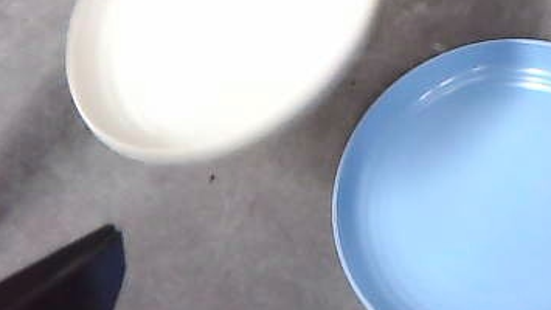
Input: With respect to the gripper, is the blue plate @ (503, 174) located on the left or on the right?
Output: Right, as far as I can tell.
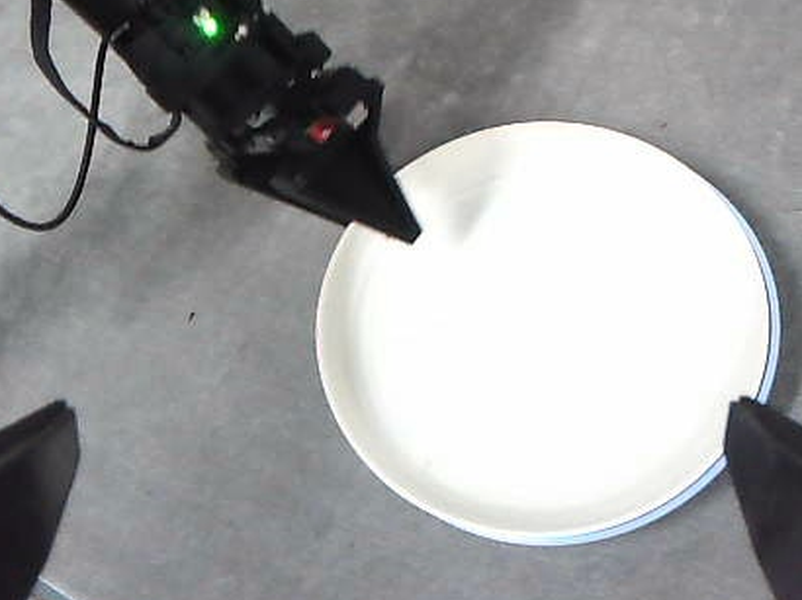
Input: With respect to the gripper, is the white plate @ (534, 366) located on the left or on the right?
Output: Right, as far as I can tell.
